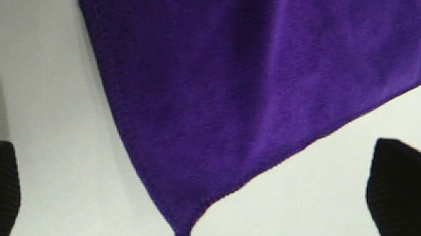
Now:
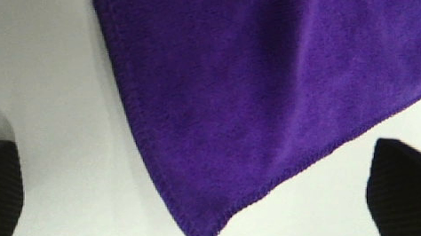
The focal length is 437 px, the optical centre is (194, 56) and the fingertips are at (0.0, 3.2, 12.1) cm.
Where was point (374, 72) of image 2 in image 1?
[342, 73]
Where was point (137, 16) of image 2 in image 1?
[119, 16]
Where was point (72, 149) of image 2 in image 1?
[61, 136]
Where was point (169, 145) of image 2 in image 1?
[149, 135]
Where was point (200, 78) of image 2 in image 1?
[178, 74]
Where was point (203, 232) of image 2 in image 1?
[182, 218]
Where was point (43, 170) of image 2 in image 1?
[34, 155]
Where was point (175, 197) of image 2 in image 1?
[156, 184]
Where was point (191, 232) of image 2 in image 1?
[170, 216]
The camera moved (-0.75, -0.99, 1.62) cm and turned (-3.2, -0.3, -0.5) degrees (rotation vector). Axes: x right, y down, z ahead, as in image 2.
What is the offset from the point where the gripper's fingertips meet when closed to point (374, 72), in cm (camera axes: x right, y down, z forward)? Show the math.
Match in image 1: (342, 73)
Lens distortion: small
Without the rotation = (342, 73) rotated by (3.2, 0.3, 0.5) degrees = (344, 50)
Parallax in x = 344 − 374 = -30 px
Pixels from centre = 344 − 194 = 150 px
Depth = (focal length × move right − pixels from centre × move ahead) ÷ parallax = (437 × (-0.75) − 150 × 1.62) ÷ (-30) = (-327.75 − 243) ÷ (-30) = -570.75 ÷ (-30) = 19.0 cm
Right of the camera = (x − centre x) × depth ÷ focal length = (374 − 194) × 19.0 ÷ 437 = 7.8 cm
Down from the camera = (y − centre y) × depth ÷ focal length = (72 − 56) × 19.0 ÷ 437 = 0.7 cm
From the fingertips = (right, down, depth) − fingertips = (7.8, 0.7, 19.0) − (0.0, 3.2, 12.1) = (7.8, -2.5, 6.9) cm
Would closing now pinch that exact spot? no
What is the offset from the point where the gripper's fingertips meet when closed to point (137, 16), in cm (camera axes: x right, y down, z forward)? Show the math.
Match in image 1: (119, 16)
Lens distortion: small
Without the rotation = (119, 16) rotated by (3.2, 0.3, 0.5) degrees = (121, -9)
Parallax in y = -9 − 16 = -25 px
Pixels from centre = -9 − 56 = -65 px
Depth = (focal length × move down − pixels from centre × move ahead) ÷ parallax = (437 × (-0.99) − (-65) × 1.62) ÷ (-25) = (-432.63 − (-105.3)) ÷ (-25) = -327.33 ÷ (-25) = 13.1 cm
Right of the camera = (x − centre x) × depth ÷ focal length = (137 − 194) × 13.1 ÷ 437 = -1.7 cm
Down from the camera = (y − centre y) × depth ÷ focal length = (16 − 56) × 13.1 ÷ 437 = -1.2 cm
From the fingertips = (right, down, depth) − fingertips = (-1.7, -1.2, 13.1) − (0.0, 3.2, 12.1) = (-1.7, -4.4, 1.0) cm
Would closing now pinch that exact spot? no
